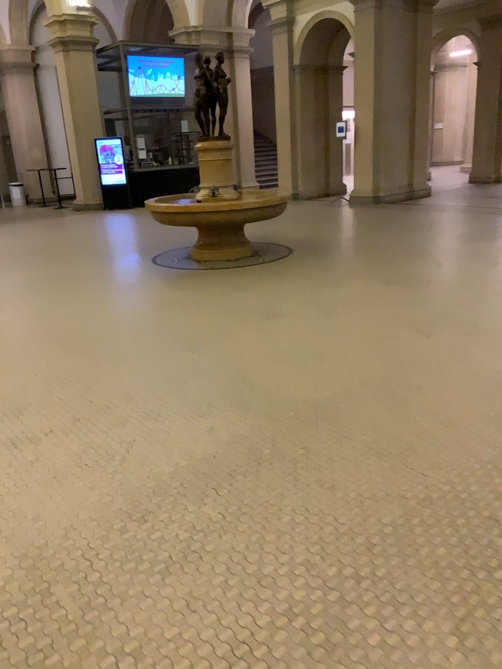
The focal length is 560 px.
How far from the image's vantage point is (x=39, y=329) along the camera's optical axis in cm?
473

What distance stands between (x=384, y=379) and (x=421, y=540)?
1.48 m

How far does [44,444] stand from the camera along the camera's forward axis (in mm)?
2869

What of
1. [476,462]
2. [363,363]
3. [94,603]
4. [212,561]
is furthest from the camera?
[363,363]

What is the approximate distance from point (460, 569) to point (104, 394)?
226 centimetres

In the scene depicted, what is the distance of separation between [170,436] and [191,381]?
2.32 ft

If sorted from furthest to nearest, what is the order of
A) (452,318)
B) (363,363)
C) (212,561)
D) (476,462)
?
(452,318), (363,363), (476,462), (212,561)

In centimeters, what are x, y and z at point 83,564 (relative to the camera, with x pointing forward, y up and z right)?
(201, -86, -60)

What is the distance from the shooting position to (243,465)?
8.46 feet

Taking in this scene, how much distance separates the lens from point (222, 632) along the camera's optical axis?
170 centimetres

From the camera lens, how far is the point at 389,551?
1.99 m

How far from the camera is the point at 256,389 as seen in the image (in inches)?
133

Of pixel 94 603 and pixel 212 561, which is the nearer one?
pixel 94 603

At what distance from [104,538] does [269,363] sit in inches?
73.2

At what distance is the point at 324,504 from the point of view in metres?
2.28

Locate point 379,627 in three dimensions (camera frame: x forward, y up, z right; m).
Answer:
(1.68, -0.91, 0.39)

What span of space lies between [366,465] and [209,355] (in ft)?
5.64

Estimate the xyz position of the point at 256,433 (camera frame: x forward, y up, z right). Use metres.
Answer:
(2.86, -0.55, 0.03)

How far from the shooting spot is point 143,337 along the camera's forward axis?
4430mm

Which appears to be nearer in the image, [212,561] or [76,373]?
[212,561]

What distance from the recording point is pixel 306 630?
66.8 inches

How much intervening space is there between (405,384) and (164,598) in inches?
78.7
